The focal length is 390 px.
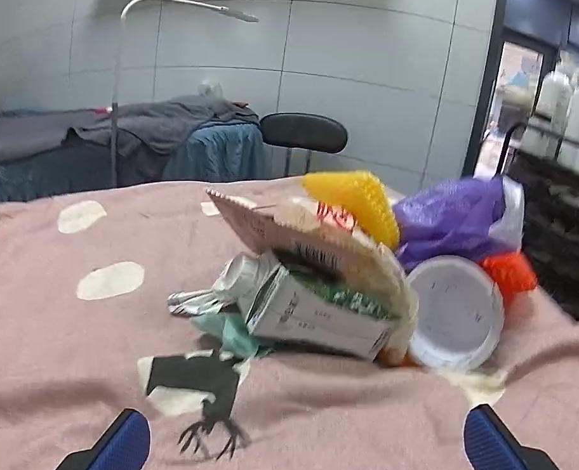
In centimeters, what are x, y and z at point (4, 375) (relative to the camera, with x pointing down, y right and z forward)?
(10.0, -23.2, 23.6)

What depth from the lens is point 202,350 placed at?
268 millimetres

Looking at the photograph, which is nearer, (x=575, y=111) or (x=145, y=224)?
(x=145, y=224)

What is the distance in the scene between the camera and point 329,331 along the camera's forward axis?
0.822 feet

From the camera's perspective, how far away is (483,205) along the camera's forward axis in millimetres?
288

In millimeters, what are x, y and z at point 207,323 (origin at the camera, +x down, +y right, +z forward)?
(62, -59, 268)

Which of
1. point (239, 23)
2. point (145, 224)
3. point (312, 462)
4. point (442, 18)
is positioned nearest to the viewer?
point (312, 462)

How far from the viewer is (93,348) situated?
27.3 centimetres

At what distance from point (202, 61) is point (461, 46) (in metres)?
0.999

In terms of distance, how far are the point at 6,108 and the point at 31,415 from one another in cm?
259.3

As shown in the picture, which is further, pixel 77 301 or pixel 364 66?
pixel 364 66

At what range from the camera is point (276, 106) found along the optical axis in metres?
1.462

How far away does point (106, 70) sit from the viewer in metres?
1.633

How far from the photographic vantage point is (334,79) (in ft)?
4.464

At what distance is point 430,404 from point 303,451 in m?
0.091

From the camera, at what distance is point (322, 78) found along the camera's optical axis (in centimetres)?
137.0

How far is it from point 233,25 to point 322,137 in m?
0.611

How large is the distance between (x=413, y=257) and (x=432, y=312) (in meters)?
0.050

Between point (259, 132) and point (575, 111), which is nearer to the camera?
point (575, 111)

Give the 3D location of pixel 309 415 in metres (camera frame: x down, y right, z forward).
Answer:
(0.104, 0.011, 0.208)

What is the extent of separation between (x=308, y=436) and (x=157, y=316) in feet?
0.587

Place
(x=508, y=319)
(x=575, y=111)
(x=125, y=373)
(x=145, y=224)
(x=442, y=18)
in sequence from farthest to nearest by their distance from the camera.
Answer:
(x=442, y=18) → (x=575, y=111) → (x=145, y=224) → (x=508, y=319) → (x=125, y=373)

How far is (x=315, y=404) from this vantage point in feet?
0.698
